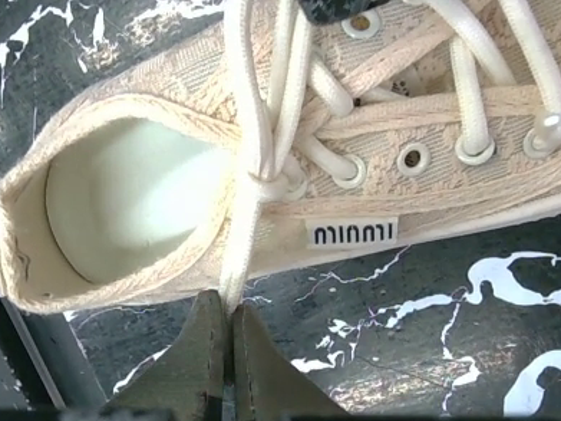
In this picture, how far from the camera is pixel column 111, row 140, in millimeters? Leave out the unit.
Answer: 167
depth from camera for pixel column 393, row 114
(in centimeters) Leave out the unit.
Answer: 13.9
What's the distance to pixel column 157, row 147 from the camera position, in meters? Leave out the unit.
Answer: 0.171
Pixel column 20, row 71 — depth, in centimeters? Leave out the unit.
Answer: 23.3
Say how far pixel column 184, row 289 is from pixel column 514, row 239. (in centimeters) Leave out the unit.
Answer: 11.4
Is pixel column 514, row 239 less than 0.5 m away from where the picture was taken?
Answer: yes
